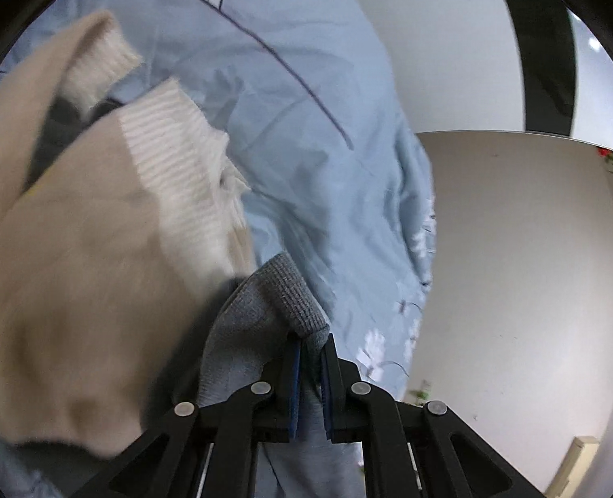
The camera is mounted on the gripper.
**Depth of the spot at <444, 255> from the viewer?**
Maybe 1.874m.

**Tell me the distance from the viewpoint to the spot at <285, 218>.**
Looks like 0.287m.

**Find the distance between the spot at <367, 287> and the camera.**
Close to 0.546m.

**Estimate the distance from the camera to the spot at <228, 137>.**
Roughly 0.202m from the viewpoint.

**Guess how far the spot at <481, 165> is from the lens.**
It's roughly 1.862m from the lens.

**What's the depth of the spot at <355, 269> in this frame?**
Maybe 0.488m.

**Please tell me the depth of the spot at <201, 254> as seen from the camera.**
About 0.179m.

